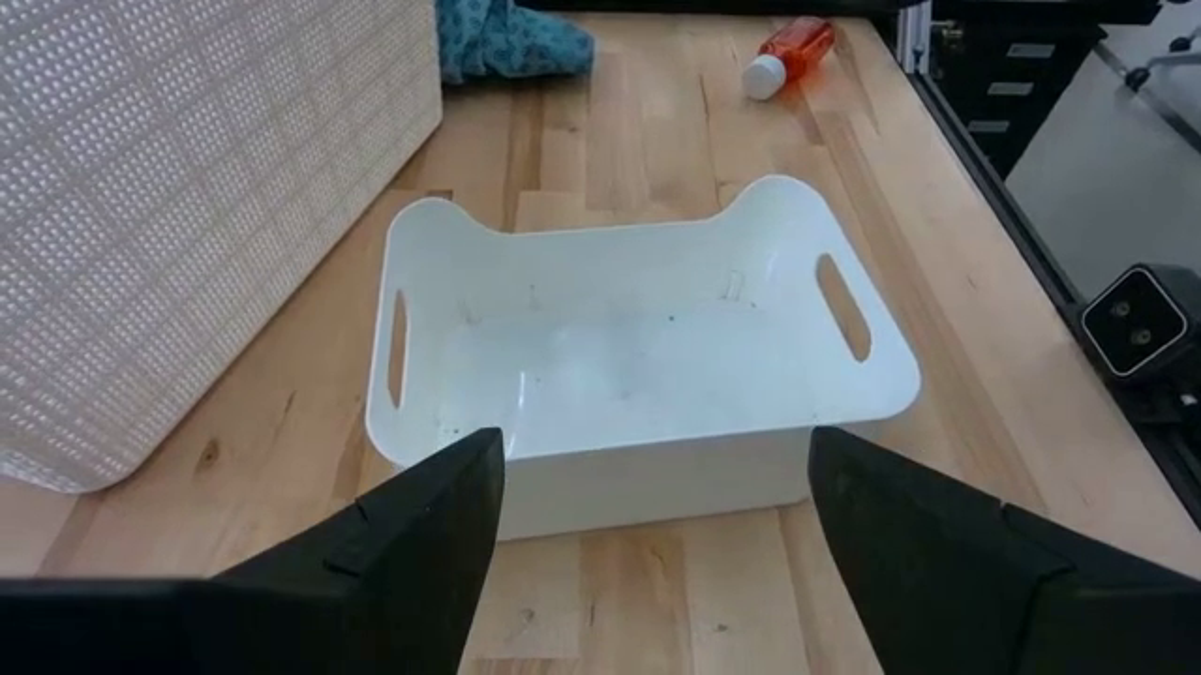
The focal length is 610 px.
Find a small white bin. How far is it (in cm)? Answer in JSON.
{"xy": [638, 366], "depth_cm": 31.5}
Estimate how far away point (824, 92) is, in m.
0.499
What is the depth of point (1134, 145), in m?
2.055
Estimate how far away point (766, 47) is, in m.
0.496
